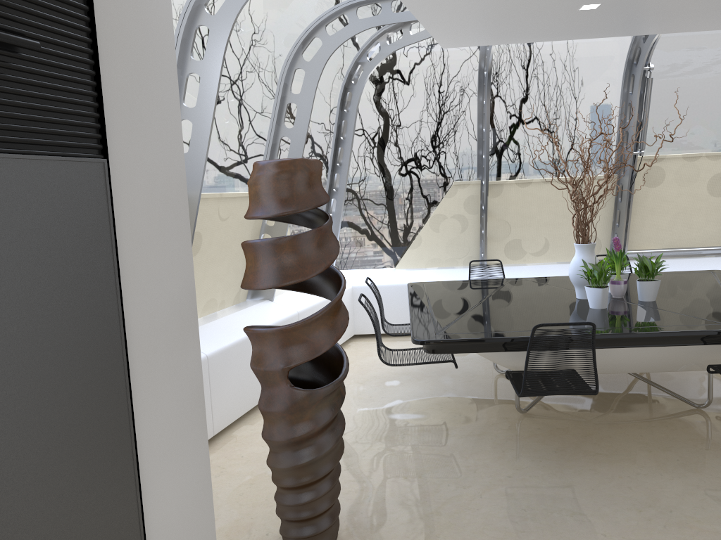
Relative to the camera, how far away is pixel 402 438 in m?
4.23

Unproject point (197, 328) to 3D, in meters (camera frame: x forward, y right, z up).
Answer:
(2.37, -0.62, -0.22)

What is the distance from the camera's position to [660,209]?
7.15 m

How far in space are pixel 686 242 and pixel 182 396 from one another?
22.2ft

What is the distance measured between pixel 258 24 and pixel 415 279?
11.4 feet

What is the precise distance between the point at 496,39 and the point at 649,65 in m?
2.09

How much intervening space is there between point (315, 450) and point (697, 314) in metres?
2.79

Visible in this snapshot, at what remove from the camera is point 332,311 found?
2.77 meters

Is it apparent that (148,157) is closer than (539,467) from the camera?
Yes

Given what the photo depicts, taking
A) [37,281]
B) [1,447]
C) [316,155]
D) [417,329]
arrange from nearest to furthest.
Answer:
[1,447] < [37,281] < [417,329] < [316,155]

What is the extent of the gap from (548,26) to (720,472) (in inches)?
135

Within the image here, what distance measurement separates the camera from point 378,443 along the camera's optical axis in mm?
4172

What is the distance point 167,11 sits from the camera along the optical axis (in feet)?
7.26

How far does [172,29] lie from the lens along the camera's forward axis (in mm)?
2242

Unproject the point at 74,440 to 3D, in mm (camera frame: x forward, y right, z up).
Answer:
(1748, -801, -478)

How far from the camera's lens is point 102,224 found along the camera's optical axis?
6.11ft

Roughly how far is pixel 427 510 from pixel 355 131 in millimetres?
4710

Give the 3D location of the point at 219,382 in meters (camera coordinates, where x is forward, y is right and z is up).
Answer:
(4.38, -0.99, -0.79)

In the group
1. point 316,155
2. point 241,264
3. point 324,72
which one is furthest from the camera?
point 316,155

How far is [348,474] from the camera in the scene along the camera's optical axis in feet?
12.2

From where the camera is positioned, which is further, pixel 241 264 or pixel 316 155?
pixel 316 155

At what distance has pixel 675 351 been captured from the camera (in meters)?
4.07

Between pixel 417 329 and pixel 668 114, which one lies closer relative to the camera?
pixel 417 329
